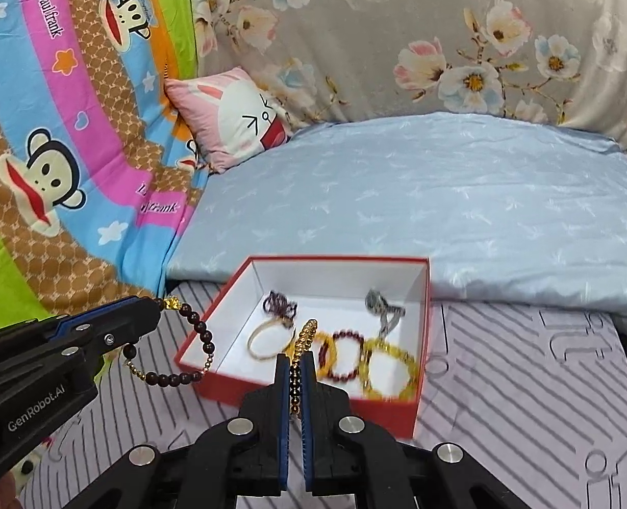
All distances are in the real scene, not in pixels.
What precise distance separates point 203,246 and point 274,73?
788 mm

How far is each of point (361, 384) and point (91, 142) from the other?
2.194 ft

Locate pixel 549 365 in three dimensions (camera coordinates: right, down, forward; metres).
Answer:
(0.246, 0.105, 0.243)

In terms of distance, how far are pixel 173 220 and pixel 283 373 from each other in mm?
551

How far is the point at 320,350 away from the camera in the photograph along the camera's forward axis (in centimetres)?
32.8

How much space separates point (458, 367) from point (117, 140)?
764mm

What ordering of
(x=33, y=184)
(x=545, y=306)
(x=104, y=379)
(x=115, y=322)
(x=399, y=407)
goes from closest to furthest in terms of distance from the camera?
(x=115, y=322) < (x=399, y=407) < (x=545, y=306) < (x=104, y=379) < (x=33, y=184)

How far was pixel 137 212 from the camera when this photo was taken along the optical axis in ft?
1.85

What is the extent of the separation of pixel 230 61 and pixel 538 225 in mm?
1097

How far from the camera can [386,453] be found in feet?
0.21

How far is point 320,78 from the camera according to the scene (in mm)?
962

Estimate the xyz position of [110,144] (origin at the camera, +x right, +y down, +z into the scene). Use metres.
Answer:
(-0.442, -0.259, 0.566)

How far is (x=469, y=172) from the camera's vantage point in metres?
0.59

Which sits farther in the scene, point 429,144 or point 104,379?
point 429,144

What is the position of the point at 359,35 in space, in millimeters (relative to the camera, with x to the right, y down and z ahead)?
(155, -699, 819)

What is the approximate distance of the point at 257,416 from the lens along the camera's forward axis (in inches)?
3.17

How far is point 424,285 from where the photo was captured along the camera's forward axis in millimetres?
347

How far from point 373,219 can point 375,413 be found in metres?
0.33

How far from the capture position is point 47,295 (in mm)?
351

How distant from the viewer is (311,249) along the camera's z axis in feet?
1.47

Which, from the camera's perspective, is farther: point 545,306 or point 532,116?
point 532,116

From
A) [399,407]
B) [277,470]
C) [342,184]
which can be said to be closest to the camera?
[277,470]
